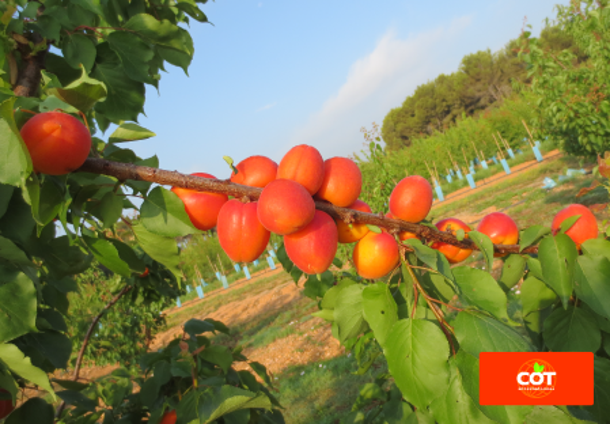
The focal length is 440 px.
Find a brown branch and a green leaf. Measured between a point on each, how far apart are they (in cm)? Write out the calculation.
Brown branch: pixel (253, 195), depth ≈ 34.5 cm
Green leaf: pixel (417, 360), depth ≈ 34.7 cm
Difference in the image plane ≈ 18.4 cm
Depth difference = 34.7 − 34.5 = 0.2 cm
Distance = √(difference in the image plane² + depth difference²) = √(18.4² + 0.2²) = 18.4 cm
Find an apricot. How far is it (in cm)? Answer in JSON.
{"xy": [56, 143], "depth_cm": 30.1}
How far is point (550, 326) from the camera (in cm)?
45.8
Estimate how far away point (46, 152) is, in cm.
30.0
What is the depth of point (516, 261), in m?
0.48
